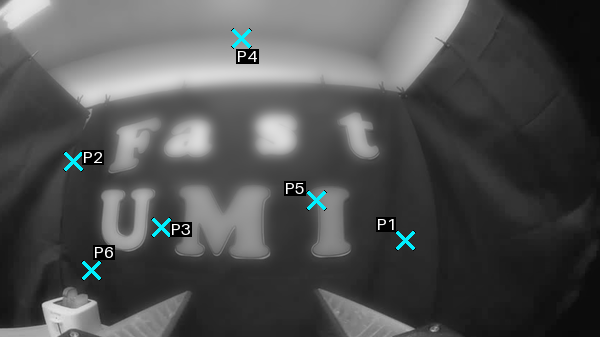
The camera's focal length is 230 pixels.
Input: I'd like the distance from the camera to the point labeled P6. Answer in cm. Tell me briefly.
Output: Looks like 60.0 cm.
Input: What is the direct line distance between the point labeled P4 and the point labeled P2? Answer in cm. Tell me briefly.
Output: Roughly 202.3 cm in a straight line.
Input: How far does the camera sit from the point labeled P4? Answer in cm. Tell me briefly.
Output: About 203.1 cm.
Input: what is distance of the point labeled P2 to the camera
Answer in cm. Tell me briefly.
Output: The depth is 80.2 cm.
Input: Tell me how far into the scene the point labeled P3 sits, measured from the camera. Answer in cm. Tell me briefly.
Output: Approximately 74.5 cm.
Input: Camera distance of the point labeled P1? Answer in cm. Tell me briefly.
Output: 84.6 cm or so.
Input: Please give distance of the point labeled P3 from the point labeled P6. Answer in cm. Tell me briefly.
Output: I'd say 45.0 cm.
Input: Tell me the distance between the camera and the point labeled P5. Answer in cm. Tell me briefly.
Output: The depth is 87.0 cm.
